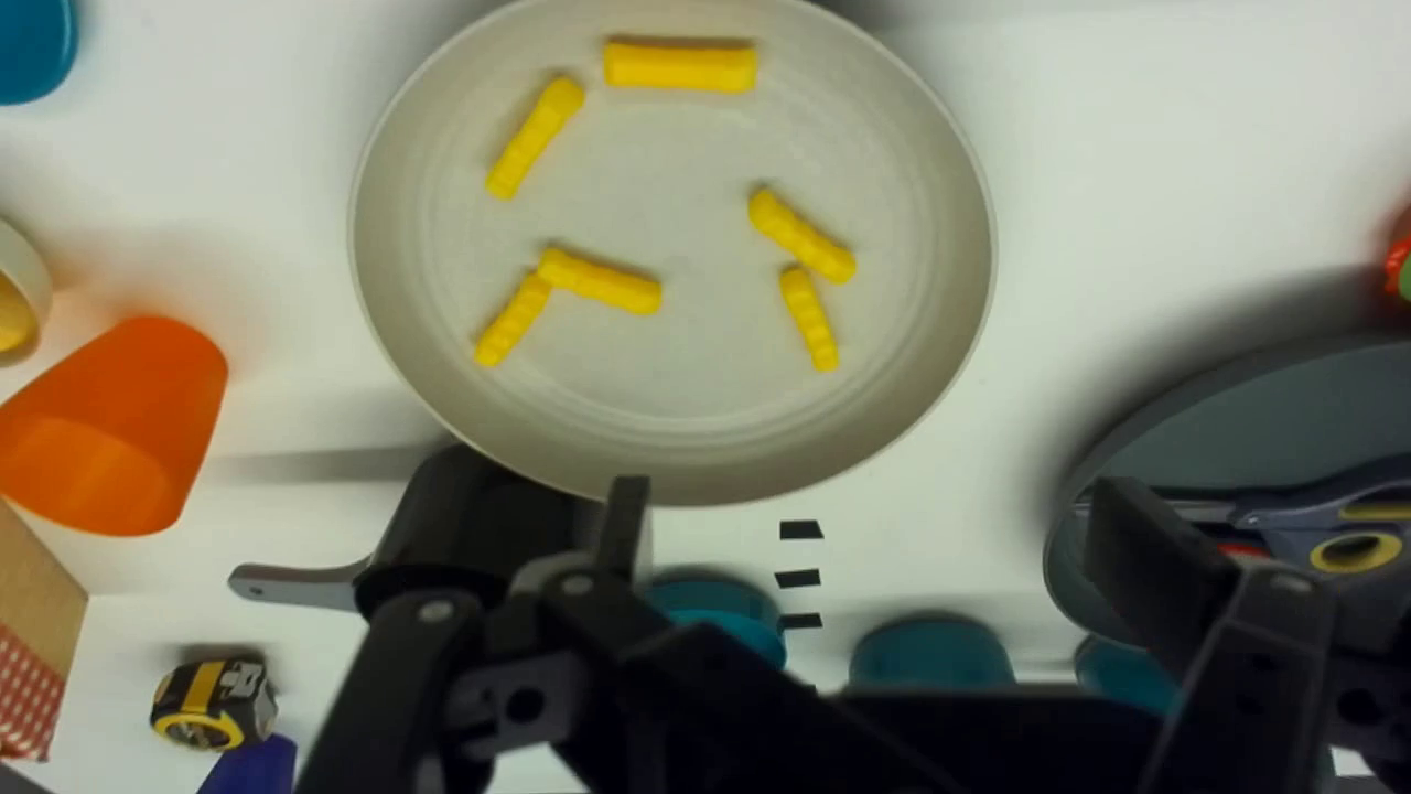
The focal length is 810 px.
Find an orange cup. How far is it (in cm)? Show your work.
Pixel: (120, 425)
Opposite edges: (75, 530), (136, 317)
Size in pixels = √((136 − 75)² + (530 − 317)²) = 222 px
Physical size ≈ 9.6 cm
Depth = focal length × physical size / size in pixels = 810 × 9.6 / 222 = 35.0 cm
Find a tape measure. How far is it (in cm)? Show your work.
Pixel: (216, 701)
Opposite edges: (206, 659), (218, 752)
Size in pixels = √((218 − 206)² + (752 − 659)²) = 94 px
Physical size ≈ 6.4 cm
Depth = focal length × physical size / size in pixels = 810 × 6.4 / 94 = 55.1 cm
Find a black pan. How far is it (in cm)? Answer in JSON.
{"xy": [462, 517], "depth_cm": 37.9}
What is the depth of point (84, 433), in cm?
31.8
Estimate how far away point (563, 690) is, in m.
0.115
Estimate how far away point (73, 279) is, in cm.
35.8
